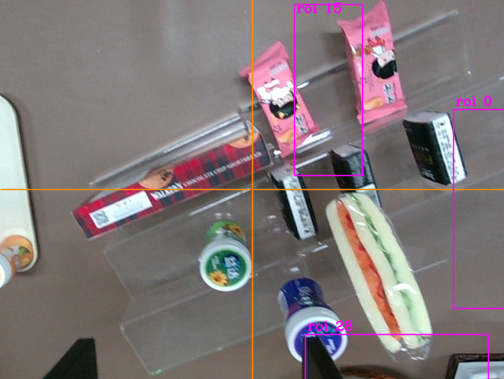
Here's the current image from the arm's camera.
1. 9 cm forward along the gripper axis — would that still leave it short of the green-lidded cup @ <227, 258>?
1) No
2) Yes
2
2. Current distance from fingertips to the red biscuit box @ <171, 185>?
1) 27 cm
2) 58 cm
1
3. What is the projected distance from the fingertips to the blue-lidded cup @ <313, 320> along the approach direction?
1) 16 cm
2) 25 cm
1
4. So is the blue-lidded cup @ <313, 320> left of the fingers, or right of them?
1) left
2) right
2
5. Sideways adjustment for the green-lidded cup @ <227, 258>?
1 cm to the right
